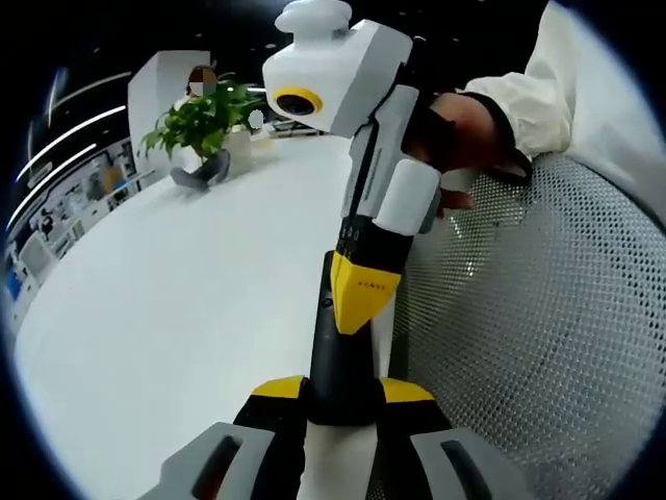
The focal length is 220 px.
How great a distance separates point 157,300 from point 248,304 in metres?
0.115

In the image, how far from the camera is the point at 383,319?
0.159 meters

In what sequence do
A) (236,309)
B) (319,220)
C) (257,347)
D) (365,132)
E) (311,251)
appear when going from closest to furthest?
(365,132)
(257,347)
(236,309)
(311,251)
(319,220)

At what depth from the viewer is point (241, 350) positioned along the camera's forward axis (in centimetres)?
13.6

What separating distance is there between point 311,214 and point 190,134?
1.510 feet

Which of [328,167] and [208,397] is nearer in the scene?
[208,397]

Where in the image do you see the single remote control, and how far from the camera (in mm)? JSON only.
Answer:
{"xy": [335, 359], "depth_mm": 114}

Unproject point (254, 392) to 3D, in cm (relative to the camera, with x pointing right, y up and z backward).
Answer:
(-3.7, -5.1, -7.6)

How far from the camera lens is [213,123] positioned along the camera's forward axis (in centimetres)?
40.0

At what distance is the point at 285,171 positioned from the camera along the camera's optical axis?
501 mm

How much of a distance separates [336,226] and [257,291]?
0.130 meters

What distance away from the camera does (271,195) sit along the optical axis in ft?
1.196

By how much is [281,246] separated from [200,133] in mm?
480

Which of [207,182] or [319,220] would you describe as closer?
[319,220]

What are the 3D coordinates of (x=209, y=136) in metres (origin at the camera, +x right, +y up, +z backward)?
(-0.352, 0.344, -0.420)

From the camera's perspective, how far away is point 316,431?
0.096 metres

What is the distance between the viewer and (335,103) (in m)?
0.088

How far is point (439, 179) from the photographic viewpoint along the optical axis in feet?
0.251
